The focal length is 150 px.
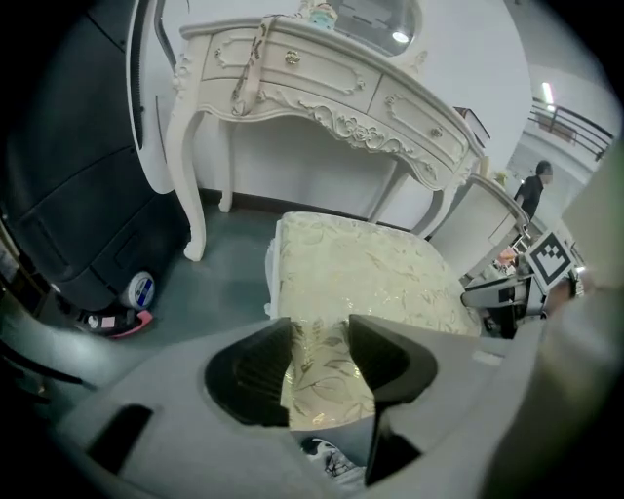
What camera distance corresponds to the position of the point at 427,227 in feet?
1.82

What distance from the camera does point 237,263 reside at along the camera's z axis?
22.00 inches

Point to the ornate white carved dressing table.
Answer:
(322,72)

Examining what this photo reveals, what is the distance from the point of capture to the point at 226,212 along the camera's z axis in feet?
2.42

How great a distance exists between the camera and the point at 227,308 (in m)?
0.43

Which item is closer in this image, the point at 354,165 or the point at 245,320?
the point at 245,320

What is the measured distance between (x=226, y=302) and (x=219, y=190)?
62.5cm

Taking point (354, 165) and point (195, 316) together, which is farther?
point (354, 165)

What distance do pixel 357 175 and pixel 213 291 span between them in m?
0.90

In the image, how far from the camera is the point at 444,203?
0.47 metres

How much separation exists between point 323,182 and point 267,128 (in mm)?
404

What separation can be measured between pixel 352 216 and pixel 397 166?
0.43m

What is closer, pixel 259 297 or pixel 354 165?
pixel 259 297

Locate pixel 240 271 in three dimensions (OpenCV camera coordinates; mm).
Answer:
(-313, 93, 540)

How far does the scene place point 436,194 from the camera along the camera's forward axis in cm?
49.3

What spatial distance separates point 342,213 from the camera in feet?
3.21

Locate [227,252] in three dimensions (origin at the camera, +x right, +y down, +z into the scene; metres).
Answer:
(-0.393, 0.020, 0.573)

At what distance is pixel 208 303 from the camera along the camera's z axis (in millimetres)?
412
